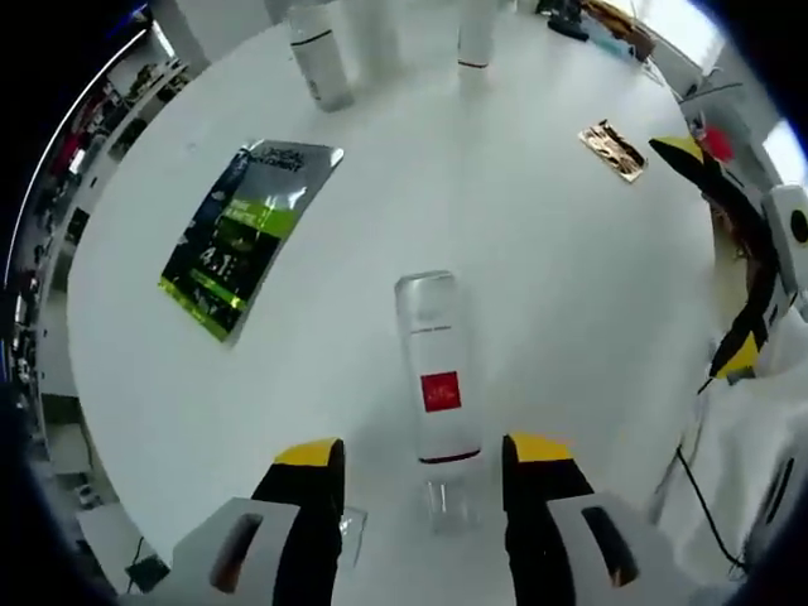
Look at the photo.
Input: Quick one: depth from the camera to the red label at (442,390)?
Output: 104 mm
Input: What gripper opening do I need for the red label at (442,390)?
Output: 14 mm
